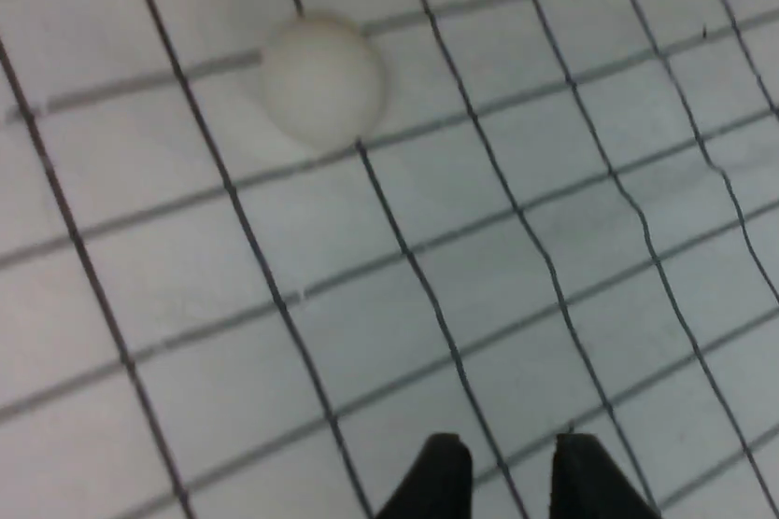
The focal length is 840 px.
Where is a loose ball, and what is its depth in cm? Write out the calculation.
Pixel: (321, 81)
Opposite edges: (287, 22), (357, 140)
Apparent span = √((357 - 287)² + (140 - 22)²) = 137 px
Physical span ≈ 4.4 cm
Distance from the camera = focal length × physical span / apparent span = 840 × 4.4 / 137 = 27.0 cm
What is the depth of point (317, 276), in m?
0.285
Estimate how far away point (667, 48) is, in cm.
37.4
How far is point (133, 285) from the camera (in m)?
0.261
